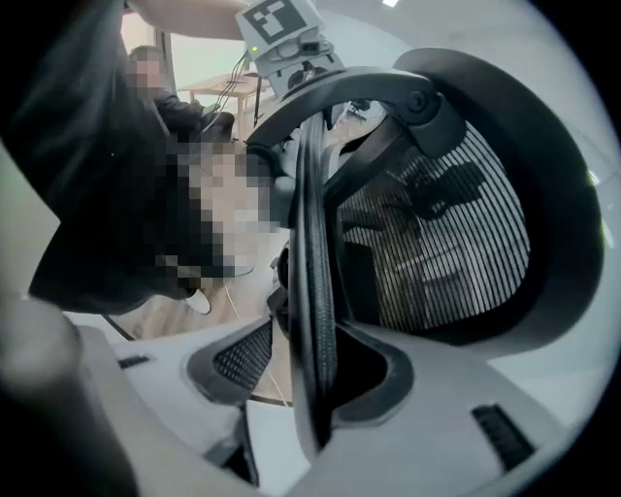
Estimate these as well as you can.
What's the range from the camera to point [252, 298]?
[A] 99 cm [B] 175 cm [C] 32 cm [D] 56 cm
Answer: A
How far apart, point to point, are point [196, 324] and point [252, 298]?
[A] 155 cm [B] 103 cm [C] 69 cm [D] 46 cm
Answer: D
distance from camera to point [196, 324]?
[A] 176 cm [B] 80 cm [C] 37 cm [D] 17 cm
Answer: B
